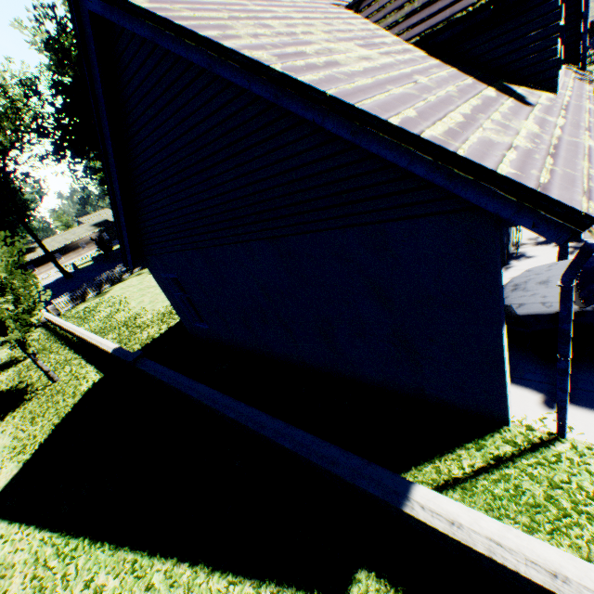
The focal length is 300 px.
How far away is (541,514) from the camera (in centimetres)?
358

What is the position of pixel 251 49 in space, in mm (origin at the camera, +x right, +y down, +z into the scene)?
(-515, -2772, 3328)

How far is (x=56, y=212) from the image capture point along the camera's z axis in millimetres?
77000

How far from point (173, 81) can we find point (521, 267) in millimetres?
8726

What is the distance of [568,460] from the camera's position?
12.9 feet

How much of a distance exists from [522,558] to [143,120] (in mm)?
8111

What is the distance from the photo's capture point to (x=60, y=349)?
16.0 m

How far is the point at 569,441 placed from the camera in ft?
13.5

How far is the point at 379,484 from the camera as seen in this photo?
374cm

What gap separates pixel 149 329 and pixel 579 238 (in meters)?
14.7

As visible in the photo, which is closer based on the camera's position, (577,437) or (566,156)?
(566,156)

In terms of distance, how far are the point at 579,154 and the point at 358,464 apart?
4478mm

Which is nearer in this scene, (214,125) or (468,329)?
(468,329)

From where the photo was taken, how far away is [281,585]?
392cm

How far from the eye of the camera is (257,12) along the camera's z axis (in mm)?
4711

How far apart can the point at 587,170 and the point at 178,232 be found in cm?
716

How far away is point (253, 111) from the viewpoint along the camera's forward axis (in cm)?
407

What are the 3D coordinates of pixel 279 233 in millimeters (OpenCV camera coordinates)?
(-296, -1097, 5125)

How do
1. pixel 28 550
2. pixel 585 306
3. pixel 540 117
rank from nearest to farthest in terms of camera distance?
pixel 540 117 → pixel 585 306 → pixel 28 550

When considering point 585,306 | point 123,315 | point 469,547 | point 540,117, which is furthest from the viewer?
point 123,315

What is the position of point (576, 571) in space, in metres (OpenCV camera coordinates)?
(2.41, 2.36, 2.56)

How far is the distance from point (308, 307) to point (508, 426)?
12.2ft

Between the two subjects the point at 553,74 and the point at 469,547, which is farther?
the point at 553,74
